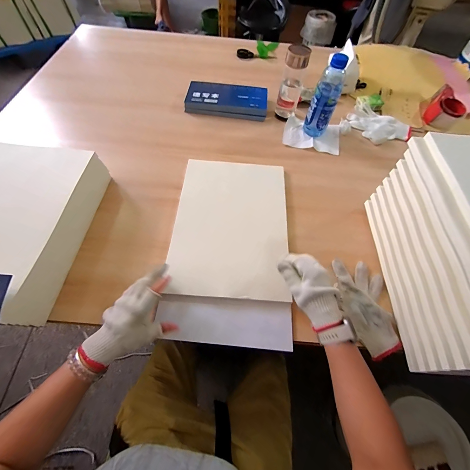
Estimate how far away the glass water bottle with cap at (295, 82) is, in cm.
70.4
